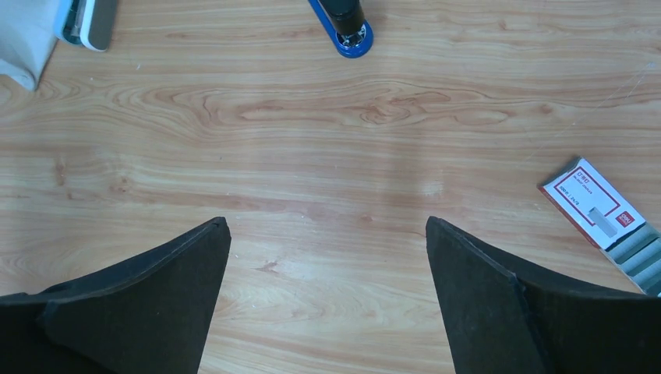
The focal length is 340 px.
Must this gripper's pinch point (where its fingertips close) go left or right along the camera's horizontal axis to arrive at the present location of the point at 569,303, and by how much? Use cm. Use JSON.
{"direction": "right", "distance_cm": 4.9}

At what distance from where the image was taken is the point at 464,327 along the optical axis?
0.105 metres

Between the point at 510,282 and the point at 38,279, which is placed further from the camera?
the point at 38,279

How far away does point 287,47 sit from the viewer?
1.106 feet

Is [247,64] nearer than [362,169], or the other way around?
[362,169]

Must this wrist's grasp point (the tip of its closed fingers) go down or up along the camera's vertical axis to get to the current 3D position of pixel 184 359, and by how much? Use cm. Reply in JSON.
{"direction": "down", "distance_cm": 3.6}

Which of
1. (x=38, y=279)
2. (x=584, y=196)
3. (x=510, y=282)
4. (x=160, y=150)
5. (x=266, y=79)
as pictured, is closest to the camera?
(x=510, y=282)

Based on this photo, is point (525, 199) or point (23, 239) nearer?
point (525, 199)

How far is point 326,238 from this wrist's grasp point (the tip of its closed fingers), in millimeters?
182

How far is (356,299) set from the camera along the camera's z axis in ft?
1.054

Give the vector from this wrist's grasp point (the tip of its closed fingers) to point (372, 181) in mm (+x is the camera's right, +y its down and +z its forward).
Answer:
(50, -22, 169)

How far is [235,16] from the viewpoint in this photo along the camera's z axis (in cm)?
34.9

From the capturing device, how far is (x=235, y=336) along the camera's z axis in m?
0.347

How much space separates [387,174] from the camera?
0.316 meters

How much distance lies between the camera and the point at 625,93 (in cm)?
27.6

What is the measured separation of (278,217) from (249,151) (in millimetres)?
75

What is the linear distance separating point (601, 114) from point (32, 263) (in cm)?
62.3

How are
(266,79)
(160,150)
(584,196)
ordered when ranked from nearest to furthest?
(584,196)
(266,79)
(160,150)

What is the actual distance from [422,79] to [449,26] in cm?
5.3

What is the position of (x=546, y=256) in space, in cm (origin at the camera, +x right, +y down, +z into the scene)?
(19.0, 6.2, 28.7)

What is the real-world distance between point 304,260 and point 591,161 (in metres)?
0.269

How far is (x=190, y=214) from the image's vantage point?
0.359m

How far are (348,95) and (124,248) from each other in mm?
301

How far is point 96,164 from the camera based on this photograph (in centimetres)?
38.5

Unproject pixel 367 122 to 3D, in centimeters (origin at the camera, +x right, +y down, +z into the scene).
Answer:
(3.9, -6.0, 32.0)

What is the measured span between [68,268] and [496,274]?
473 mm

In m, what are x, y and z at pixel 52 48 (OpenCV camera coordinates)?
(-0.328, -0.163, 0.396)
